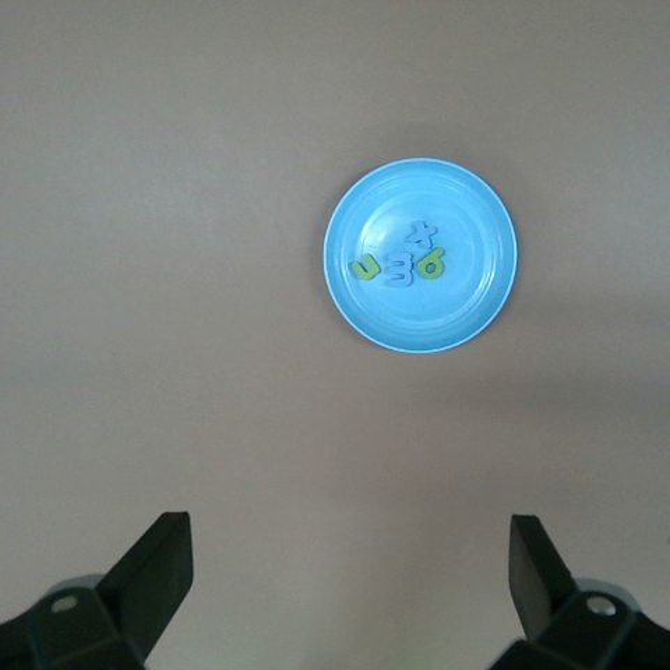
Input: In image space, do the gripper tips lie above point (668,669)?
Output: yes
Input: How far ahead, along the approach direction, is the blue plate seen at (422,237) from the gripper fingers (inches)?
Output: 16.6
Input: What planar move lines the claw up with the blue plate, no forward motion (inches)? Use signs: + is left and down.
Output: [-2.0, -5.3]
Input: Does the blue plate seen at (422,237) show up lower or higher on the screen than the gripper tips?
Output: higher
